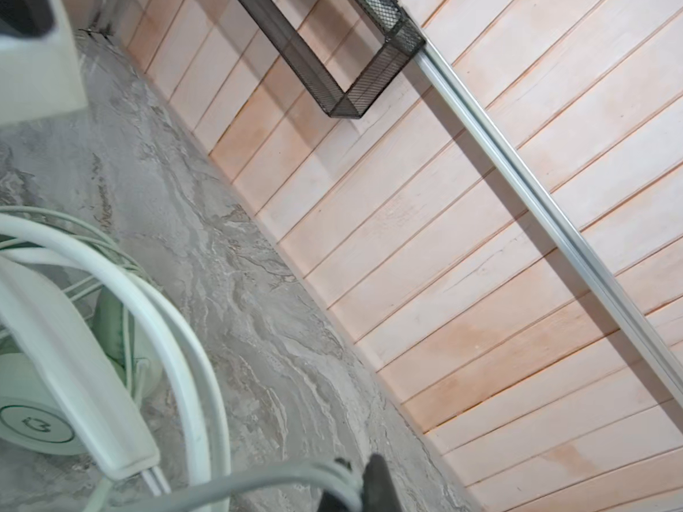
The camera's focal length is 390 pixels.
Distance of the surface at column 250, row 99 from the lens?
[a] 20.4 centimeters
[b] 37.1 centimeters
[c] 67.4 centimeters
c
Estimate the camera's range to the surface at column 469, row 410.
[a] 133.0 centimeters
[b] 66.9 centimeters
b
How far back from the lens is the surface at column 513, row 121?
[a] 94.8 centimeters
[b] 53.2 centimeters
b
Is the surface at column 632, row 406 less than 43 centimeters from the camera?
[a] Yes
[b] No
b
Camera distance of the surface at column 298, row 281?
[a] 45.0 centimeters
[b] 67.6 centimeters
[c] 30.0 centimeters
b
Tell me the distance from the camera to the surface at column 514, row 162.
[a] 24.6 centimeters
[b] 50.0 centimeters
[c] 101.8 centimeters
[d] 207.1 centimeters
b
